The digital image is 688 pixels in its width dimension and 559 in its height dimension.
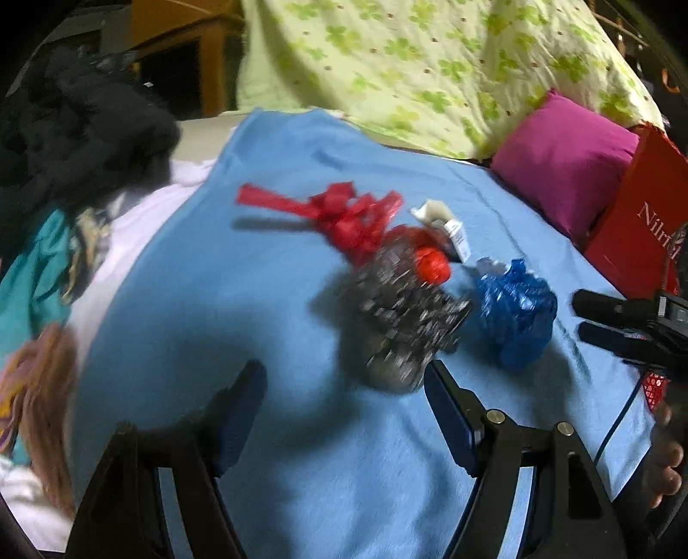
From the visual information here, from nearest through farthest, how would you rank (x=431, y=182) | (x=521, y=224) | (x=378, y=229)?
(x=378, y=229), (x=521, y=224), (x=431, y=182)

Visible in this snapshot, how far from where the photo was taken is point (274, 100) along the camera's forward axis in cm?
72.5

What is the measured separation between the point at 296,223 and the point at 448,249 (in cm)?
18.3

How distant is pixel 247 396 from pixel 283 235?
0.787 ft

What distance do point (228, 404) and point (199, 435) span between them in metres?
0.02

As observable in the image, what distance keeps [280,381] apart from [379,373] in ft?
0.25

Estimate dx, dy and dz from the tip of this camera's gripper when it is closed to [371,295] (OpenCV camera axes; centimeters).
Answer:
(1.9, -3.4, 4.0)

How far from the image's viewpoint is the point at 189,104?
23.21 inches

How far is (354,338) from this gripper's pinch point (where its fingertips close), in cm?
8.4

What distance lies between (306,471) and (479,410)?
0.421ft

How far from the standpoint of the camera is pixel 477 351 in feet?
0.68

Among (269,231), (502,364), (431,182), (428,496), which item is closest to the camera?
(428,496)

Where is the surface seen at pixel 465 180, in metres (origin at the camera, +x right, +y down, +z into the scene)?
(0.264, -0.245, 0.486)

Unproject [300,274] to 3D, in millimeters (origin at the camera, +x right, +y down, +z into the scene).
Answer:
(-42, -18, 258)

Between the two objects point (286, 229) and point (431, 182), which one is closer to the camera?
point (286, 229)

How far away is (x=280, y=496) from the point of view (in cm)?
13.4

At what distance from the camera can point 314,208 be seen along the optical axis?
0.27 meters

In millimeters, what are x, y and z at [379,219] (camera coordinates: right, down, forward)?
(39, -78, 269)

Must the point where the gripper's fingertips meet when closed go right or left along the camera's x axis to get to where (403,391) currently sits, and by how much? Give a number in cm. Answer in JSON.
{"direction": "right", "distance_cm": 4.3}

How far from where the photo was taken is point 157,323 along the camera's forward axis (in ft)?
0.68

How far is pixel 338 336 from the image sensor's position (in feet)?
0.70

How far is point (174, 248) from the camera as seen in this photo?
0.28 metres

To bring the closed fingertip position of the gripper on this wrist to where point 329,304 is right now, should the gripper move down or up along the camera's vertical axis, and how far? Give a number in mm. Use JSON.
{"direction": "up", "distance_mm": 25}

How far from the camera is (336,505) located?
0.437 feet

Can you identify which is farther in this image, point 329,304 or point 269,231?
point 269,231

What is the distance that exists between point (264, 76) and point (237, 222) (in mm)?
773

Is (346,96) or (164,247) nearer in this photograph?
(164,247)
